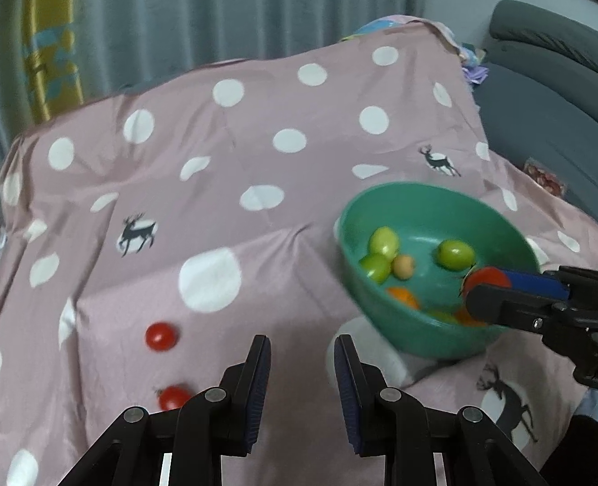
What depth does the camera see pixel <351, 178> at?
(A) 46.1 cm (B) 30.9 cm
(A) 46.1 cm
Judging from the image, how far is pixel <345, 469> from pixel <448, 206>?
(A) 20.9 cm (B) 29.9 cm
(B) 29.9 cm
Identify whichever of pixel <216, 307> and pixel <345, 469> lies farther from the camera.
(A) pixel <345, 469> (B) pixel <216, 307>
(B) pixel <216, 307>
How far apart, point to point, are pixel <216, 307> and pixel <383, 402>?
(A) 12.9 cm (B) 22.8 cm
(B) 22.8 cm
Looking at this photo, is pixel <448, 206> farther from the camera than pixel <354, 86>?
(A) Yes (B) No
(B) No
